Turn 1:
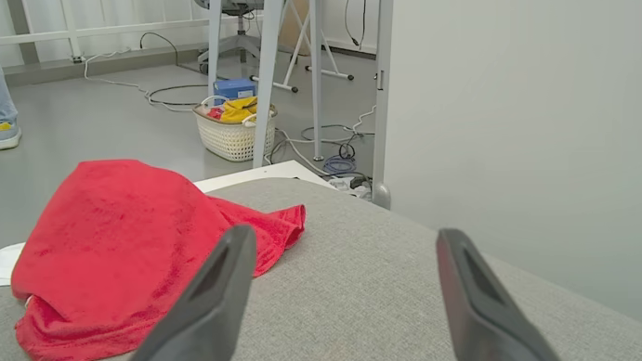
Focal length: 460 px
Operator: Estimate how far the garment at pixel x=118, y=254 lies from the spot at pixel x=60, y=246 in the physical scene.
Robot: 2.1in.
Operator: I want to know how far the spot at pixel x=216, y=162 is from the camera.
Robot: 63.1in.
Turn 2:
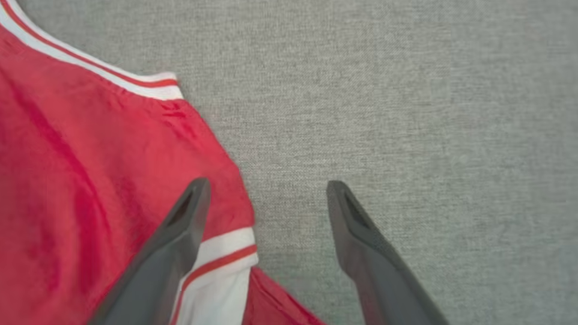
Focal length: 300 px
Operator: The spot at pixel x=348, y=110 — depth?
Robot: 5.5in.
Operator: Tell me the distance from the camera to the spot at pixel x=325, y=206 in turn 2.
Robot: 5.2in.
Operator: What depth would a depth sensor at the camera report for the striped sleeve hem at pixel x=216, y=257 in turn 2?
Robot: 4.5in.
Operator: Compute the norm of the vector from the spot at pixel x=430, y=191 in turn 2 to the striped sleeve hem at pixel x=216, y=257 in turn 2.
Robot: 3.7in.
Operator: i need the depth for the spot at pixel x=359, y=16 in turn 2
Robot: 5.9in.
